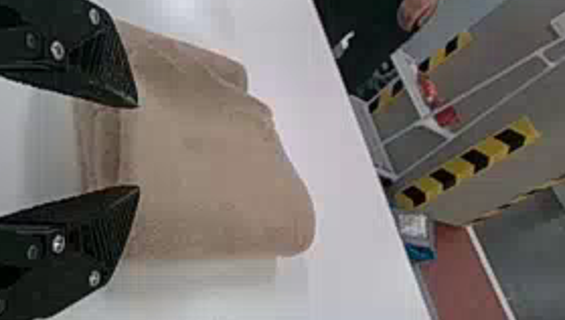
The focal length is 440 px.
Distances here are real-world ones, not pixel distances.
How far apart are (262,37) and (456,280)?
7.494 ft

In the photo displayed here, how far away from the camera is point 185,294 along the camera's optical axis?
1.049ft

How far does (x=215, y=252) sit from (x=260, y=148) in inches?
4.32

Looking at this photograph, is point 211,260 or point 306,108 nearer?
point 211,260

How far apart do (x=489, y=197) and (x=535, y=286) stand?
1.30 m

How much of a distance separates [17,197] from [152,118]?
10.7 cm

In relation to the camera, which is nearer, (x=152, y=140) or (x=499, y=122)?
(x=152, y=140)

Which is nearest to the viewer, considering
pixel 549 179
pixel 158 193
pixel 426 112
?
pixel 158 193

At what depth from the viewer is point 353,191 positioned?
1.803 feet

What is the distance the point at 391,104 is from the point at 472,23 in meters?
0.62

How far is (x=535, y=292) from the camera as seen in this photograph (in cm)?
327.1

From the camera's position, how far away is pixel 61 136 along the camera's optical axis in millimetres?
321

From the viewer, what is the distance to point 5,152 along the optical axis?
0.939ft

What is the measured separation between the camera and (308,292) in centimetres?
40.4

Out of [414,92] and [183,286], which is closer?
[183,286]

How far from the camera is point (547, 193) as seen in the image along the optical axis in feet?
18.29

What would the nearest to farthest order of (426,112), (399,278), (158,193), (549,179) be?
1. (158,193)
2. (399,278)
3. (426,112)
4. (549,179)

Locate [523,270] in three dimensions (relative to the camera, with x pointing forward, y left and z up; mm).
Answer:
(3343, -1841, -843)

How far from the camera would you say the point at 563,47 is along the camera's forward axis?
1951 millimetres

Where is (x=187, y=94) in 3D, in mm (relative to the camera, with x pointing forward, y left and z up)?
(378, 82, 57)

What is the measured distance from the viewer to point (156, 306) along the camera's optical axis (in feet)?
0.99

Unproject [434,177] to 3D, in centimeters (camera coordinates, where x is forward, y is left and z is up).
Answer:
(230.4, -79.9, -8.9)

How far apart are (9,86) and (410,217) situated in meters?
2.10
